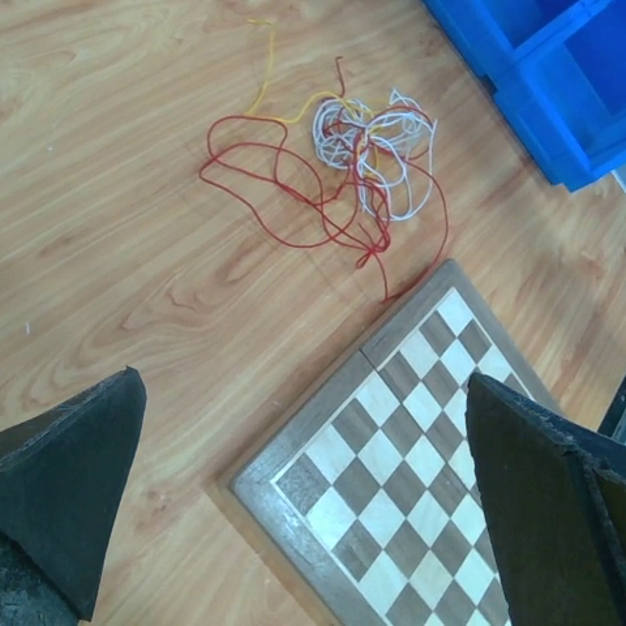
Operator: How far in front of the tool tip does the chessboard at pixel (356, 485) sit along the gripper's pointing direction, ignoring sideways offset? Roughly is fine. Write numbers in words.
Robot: Eight centimetres
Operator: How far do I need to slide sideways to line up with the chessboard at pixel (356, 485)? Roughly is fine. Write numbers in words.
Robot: Four centimetres right
